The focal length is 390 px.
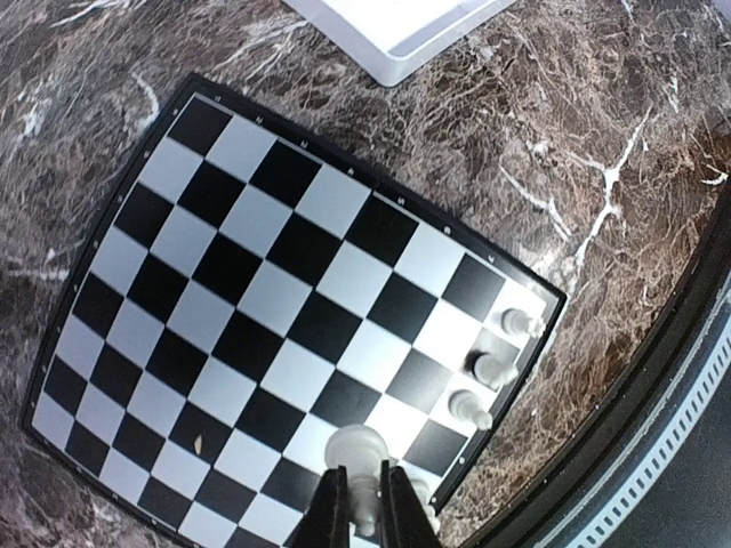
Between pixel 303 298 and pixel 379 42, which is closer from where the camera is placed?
pixel 303 298

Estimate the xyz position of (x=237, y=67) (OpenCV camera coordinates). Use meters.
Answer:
(-0.080, -0.139, 0.230)

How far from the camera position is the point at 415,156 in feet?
0.780

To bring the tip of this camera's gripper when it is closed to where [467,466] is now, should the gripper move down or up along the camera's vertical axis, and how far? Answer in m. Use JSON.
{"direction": "down", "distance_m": 0.066}

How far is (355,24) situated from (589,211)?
0.668 ft

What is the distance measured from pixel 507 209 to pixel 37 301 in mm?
334

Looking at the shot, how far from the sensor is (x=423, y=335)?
219 millimetres

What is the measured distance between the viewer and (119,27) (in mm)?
223

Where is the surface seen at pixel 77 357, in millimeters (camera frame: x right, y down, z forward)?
(-177, 52, 202)

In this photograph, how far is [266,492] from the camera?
0.209m

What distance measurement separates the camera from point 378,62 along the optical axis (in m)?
0.213

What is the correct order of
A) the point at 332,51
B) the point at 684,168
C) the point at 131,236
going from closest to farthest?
the point at 131,236 → the point at 332,51 → the point at 684,168

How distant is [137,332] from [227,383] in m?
0.062

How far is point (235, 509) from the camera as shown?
20.8 cm

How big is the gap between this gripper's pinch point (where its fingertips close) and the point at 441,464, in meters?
0.148

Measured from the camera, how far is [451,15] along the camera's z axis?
0.241 meters

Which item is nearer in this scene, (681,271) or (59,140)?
(59,140)

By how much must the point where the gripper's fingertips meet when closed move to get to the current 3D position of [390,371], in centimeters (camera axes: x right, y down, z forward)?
(1.7, 0.0, 12.4)

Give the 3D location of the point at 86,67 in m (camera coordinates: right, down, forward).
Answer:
(-0.206, -0.158, 0.221)

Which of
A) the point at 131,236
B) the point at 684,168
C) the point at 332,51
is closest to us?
the point at 131,236

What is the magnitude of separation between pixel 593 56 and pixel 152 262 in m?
0.367

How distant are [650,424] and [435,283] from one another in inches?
9.09

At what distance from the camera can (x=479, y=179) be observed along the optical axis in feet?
0.790

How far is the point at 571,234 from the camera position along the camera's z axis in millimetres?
246

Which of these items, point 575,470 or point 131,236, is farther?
point 575,470

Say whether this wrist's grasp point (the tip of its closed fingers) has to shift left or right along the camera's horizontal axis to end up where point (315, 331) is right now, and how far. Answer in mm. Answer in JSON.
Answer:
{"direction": "left", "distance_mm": 24}

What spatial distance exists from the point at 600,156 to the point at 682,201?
10.4 centimetres
